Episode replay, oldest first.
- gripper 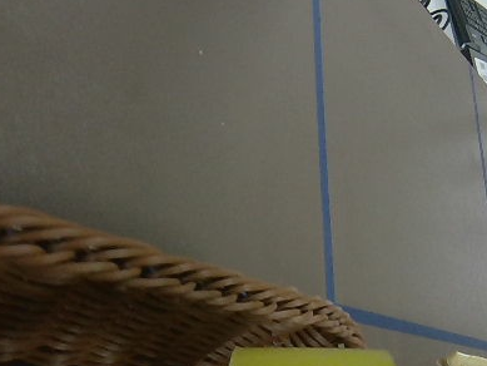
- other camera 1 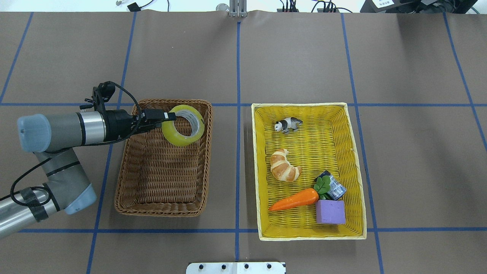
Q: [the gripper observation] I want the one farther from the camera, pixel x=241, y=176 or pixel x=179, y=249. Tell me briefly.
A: Pixel x=241, y=176.
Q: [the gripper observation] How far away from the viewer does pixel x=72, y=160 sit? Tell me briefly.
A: Roughly 0.26 meters from the viewpoint.
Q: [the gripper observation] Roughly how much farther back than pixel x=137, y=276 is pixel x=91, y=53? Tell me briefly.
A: Around 0.09 meters, I think.
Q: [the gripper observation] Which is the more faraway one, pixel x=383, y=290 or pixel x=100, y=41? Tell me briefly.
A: Pixel x=383, y=290 is further.
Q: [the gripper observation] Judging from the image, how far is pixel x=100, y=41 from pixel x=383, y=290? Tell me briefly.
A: Looks like 0.29 meters.
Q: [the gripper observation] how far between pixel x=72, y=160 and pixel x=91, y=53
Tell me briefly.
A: I'd say 0.06 meters.
